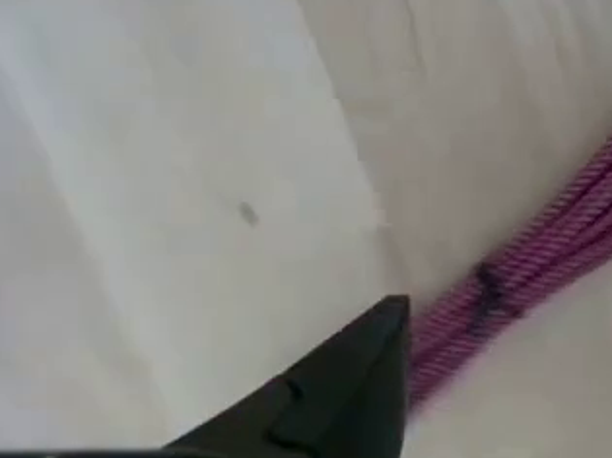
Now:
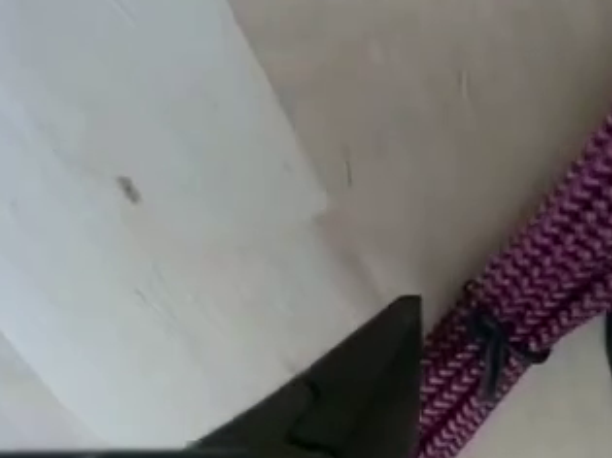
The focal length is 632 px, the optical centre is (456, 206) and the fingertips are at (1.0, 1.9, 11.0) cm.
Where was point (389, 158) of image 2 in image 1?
[426, 189]
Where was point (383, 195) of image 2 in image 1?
[420, 212]
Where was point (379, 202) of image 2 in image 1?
[417, 217]
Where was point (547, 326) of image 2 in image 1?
[527, 292]
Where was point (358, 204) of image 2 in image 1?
[404, 218]
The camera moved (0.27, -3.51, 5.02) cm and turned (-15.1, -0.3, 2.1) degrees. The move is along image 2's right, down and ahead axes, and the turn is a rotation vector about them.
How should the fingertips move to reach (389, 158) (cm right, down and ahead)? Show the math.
Match in image 1: (426, 189)
Lens distortion: small
Corrected for the turn = (426, 189) rotated by (15.1, 0.3, -2.1) degrees = (424, 18)
Shift in y = 18 − 158 = -140 px
Pixels from centre = 18 − 206 = -188 px
Depth = (focal length × move down − pixels from centre × move ahead) / shift = (632 × (-3.51) − (-188) × 5.02) / (-140) = (-2218.32 − (-943.76)) / (-140) = -1274.56 / (-140) = 9.1 cm
Right of the camera = (x − centre x) × depth / focal length = (389 − 456) × 9.1 / 632 = -1.0 cm
Down from the camera = (y − centre y) × depth / focal length = (158 − 206) × 9.1 / 632 = -0.7 cm
From the fingertips = (right, down, depth) − fingertips = (-1.0, -0.7, 9.1) − (1.0, 1.9, 11.0) = (-2.0, -2.6, -1.9) cm
Between the fingers? no
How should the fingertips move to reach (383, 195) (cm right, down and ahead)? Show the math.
Match in image 1: (420, 212)
Lens distortion: small
Corrected for the turn = (420, 212) rotated by (15.1, 0.3, -2.1) degrees = (419, 43)
Shift in y = 43 − 195 = -152 px
Pixels from centre = 43 − 206 = -163 px
Depth = (focal length × move down − pixels from centre × move ahead) / shift = (632 × (-3.51) − (-163) × 5.02) / (-152) = (-2218.32 − (-818.26)) / (-152) = -1400.06 / (-152) = 9.2 cm
Right of the camera = (x − centre x) × depth / focal length = (383 − 456) × 9.2 / 632 = -1.1 cm
Down from the camera = (y − centre y) × depth / focal length = (195 − 206) × 9.2 / 632 = -0.2 cm
From the fingertips = (right, down, depth) − fingertips = (-1.1, -0.2, 9.2) − (1.0, 1.9, 11.0) = (-2.1, -2.1, -1.8) cm
Between the fingers? no
